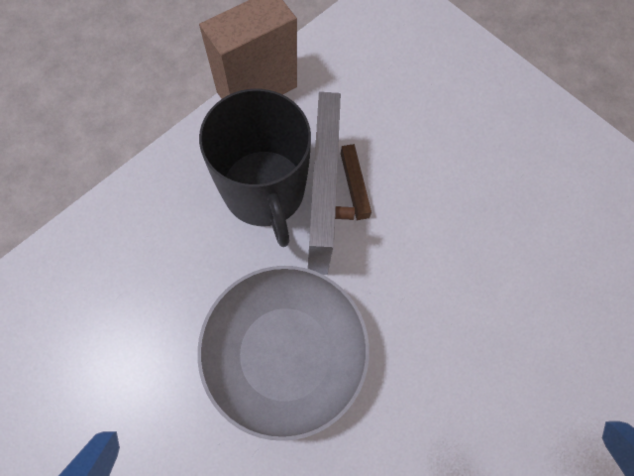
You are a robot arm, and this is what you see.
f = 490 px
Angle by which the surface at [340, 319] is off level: 49 degrees
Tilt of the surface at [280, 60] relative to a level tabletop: 90 degrees
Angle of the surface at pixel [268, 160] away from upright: 90 degrees
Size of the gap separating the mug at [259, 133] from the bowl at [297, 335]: 1.8 centimetres
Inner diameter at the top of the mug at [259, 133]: 9.2 centimetres
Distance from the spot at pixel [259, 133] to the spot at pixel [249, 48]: 8.3 centimetres
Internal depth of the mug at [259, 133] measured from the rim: 10.3 centimetres
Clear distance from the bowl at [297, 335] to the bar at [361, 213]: 8.5 centimetres
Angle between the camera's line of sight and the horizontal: 71 degrees
